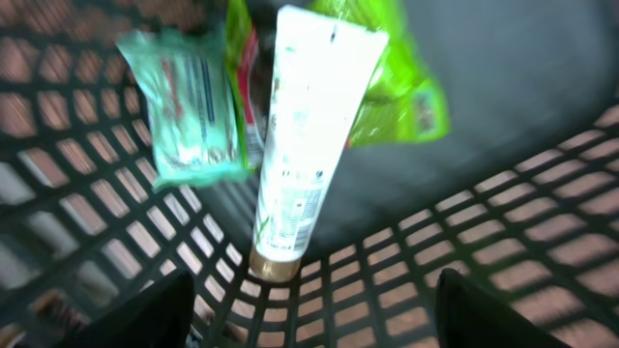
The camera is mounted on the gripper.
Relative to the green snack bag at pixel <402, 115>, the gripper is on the left.
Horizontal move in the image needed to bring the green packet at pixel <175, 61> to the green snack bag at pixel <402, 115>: right.
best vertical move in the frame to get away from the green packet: down
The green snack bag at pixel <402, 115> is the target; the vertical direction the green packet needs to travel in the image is down.
